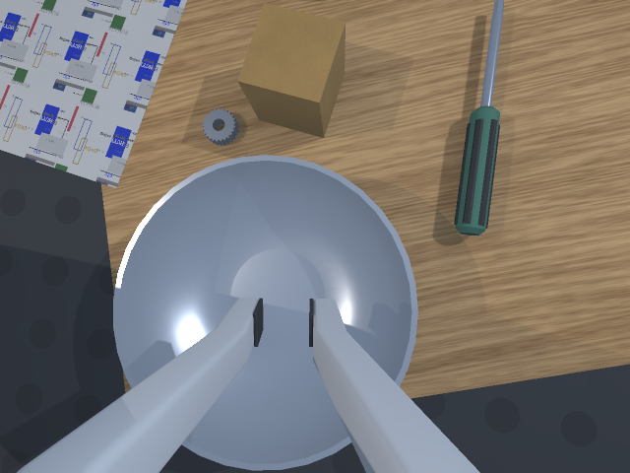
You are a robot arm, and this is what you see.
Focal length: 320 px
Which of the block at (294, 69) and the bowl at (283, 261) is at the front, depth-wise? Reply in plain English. Pretty sure it's the block.
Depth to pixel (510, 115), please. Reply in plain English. Roughly 20.8 cm.
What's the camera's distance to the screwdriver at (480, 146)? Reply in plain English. I'd say 19.1 cm.
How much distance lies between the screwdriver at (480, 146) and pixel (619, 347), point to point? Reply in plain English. Approximately 14.7 cm.
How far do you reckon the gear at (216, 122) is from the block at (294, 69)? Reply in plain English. 7.5 cm or so.
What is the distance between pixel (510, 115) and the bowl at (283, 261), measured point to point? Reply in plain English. It's about 17.8 cm.
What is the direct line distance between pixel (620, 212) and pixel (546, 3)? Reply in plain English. About 14.7 cm apart.
